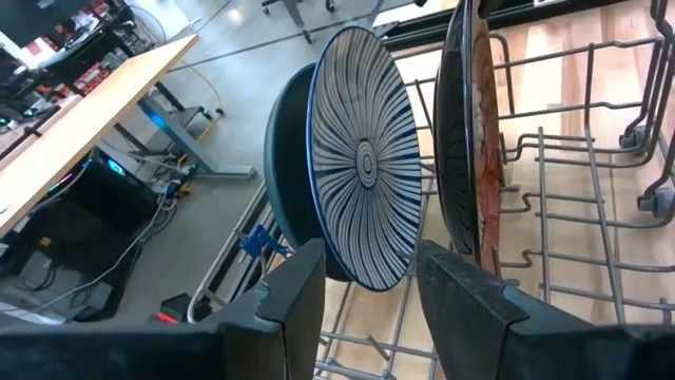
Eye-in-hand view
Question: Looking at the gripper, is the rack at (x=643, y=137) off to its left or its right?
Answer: right

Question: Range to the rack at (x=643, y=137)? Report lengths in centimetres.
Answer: 30.4 centimetres

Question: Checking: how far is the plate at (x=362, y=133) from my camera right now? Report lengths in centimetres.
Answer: 28.8 centimetres

